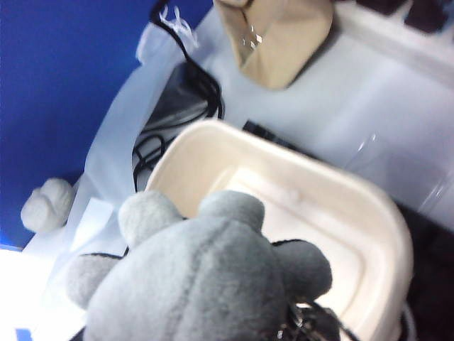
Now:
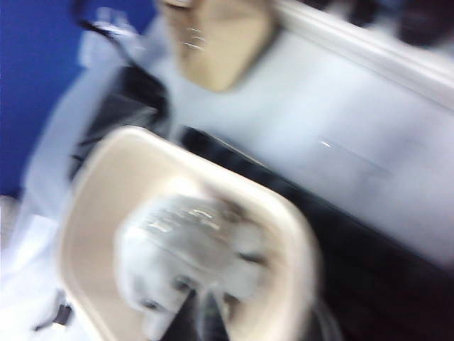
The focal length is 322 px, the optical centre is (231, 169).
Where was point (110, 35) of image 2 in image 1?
[174, 33]
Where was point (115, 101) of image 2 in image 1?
[173, 95]
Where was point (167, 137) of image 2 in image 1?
hidden
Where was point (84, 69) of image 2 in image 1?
[137, 63]
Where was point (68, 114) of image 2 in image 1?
[128, 105]
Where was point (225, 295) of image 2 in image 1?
hidden
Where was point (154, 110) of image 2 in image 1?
[206, 104]
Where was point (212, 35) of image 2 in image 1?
[272, 35]
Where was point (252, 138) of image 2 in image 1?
[307, 133]
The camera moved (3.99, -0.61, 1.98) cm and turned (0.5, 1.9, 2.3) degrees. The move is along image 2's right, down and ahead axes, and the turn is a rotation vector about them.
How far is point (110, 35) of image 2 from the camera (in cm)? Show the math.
Match in image 1: (174, 33)
Lens distortion: small
With the camera's turn undone = (174, 33) rotated by (-0.5, -1.9, -2.3) degrees = (158, 38)
Shift in x = 158 - 110 = 48 px
Pixels from centre = 158 - 231 = -73 px
Depth = (focal length * move right - pixels from centre * move ahead) / shift = (322 * 3.99 - (-73) * 1.98) / 48 = (1284.78 - (-144.54)) / 48 = 1429.32 / 48 = 29.8 cm
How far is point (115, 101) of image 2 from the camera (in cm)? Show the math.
Match in image 1: (173, 95)
Lens distortion: small
With the camera's turn undone = (173, 95) rotated by (-0.5, -1.9, -2.3) degrees = (159, 100)
Shift in x = 159 - 115 = 44 px
Pixels from centre = 159 - 231 = -72 px
Depth = (focal length * move right - pixels from centre * move ahead) / shift = (322 * 3.99 - (-72) * 1.98) / 44 = (1284.78 - (-142.56)) / 44 = 1427.34 / 44 = 32.4 cm
